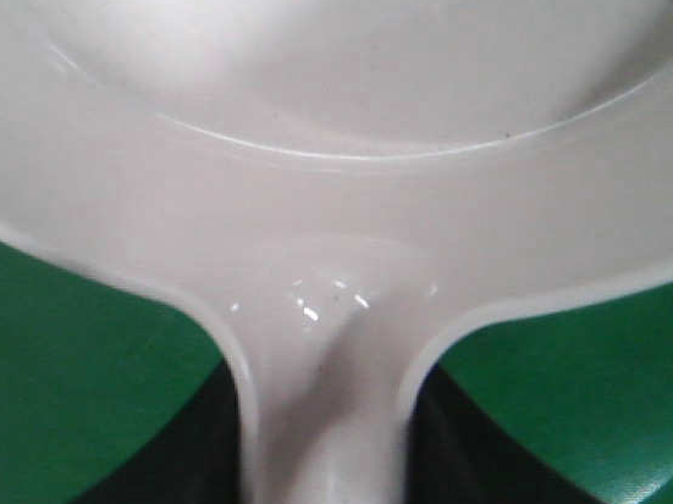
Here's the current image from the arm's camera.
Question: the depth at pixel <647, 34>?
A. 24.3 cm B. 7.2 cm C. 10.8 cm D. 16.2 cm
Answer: C. 10.8 cm

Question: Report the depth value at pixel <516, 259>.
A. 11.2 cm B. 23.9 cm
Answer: A. 11.2 cm

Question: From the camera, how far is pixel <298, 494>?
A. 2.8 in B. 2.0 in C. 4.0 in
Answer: A. 2.8 in

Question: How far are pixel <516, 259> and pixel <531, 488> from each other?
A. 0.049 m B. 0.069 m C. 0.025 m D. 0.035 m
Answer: A. 0.049 m

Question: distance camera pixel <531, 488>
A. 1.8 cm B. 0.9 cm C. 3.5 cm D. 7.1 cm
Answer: D. 7.1 cm

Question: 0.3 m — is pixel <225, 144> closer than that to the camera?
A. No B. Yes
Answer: B. Yes

